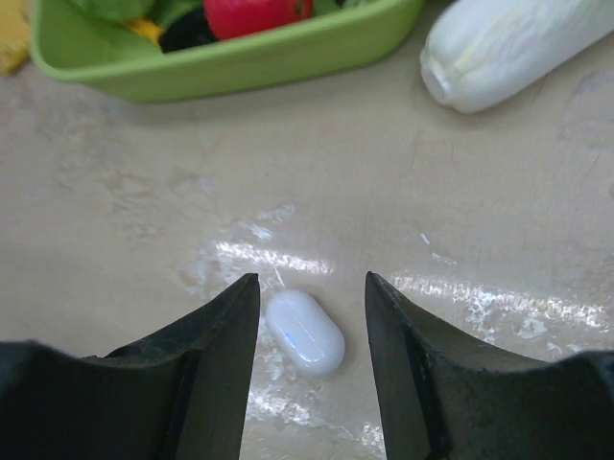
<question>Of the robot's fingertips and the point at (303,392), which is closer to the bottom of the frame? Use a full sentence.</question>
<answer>The point at (303,392) is nearer the bottom of the frame than the robot's fingertips.</answer>
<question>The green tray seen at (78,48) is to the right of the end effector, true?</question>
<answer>no</answer>
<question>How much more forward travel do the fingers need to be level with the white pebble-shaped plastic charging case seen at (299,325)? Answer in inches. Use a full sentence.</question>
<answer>Only counting the approach direction, the white pebble-shaped plastic charging case seen at (299,325) is forward of the fingertip plane by 1.4 in.</answer>
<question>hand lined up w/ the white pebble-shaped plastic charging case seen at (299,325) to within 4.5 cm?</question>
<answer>no</answer>
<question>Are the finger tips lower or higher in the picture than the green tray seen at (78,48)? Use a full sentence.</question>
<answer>In the picture, the finger tips appear lower than the green tray seen at (78,48).</answer>
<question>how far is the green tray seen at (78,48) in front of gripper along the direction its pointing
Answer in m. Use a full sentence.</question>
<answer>To be level with the green tray seen at (78,48), the gripper must still advance 0.282 m.</answer>
